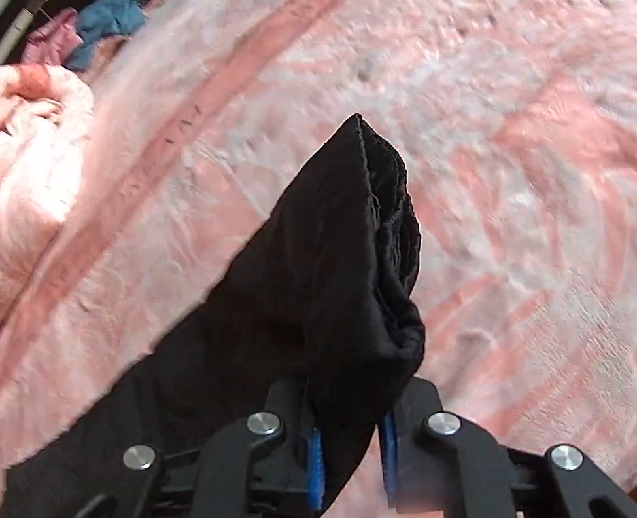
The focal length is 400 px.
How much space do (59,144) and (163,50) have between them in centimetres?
31.2

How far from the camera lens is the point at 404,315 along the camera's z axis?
3.56 inches

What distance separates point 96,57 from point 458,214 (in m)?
1.375

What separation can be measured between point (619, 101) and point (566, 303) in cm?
14.3

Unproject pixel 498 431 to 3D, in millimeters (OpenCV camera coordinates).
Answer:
(85, 84, 166)

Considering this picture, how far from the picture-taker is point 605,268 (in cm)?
16.6

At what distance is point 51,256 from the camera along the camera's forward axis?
0.641 metres

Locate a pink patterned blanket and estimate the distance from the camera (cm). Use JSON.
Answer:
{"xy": [579, 133], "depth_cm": 20.0}

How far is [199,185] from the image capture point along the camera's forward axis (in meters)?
0.400

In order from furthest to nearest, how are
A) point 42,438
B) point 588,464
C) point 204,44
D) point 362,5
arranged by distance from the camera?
point 204,44 > point 42,438 > point 362,5 > point 588,464

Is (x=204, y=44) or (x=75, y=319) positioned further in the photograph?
(x=204, y=44)

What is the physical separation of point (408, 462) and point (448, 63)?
11.65 inches

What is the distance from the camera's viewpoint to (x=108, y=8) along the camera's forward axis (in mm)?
1094

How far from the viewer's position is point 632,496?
11.7cm

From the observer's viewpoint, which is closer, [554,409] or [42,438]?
[554,409]

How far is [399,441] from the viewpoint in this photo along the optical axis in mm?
76

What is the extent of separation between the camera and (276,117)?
0.369m

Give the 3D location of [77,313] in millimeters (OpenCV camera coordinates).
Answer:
(-336, 76, 480)

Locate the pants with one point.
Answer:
(338, 277)
